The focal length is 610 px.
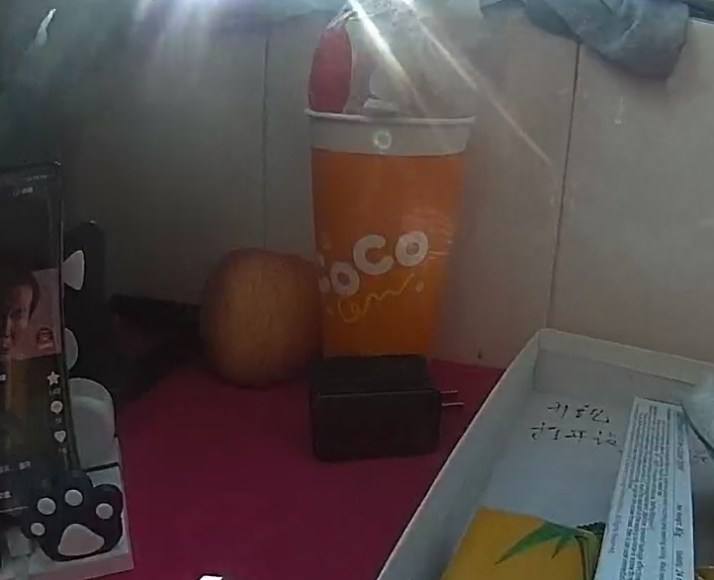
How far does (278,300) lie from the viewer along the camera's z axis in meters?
0.347

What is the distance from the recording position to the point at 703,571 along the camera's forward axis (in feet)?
0.585

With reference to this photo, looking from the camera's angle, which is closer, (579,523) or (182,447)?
(579,523)

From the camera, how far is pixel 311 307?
13.66 inches

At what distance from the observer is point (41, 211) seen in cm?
26.3

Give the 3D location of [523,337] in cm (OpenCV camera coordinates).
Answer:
(10.9, 3.0, 38.8)

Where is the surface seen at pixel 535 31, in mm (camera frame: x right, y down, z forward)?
(96, -158, 329)

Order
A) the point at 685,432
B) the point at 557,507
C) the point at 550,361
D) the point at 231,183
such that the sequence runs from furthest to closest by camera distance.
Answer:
the point at 231,183
the point at 550,361
the point at 557,507
the point at 685,432

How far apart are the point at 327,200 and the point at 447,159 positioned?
63mm

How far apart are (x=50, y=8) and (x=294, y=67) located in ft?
0.599

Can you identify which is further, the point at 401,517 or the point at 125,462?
the point at 125,462

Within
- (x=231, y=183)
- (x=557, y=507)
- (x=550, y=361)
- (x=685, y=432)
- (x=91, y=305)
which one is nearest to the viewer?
(x=685, y=432)

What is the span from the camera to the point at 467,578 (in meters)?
0.189

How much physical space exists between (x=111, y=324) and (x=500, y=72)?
0.851ft

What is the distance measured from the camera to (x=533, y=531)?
209mm

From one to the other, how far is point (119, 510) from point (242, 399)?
140 millimetres

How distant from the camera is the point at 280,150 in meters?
0.403

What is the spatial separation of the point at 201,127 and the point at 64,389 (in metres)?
0.228

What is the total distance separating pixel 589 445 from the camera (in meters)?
0.310

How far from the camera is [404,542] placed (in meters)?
0.197

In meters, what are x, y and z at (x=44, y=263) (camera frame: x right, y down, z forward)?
(-0.147, -0.018, 0.257)

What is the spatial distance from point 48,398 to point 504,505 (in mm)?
216

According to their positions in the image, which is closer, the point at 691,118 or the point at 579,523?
the point at 579,523
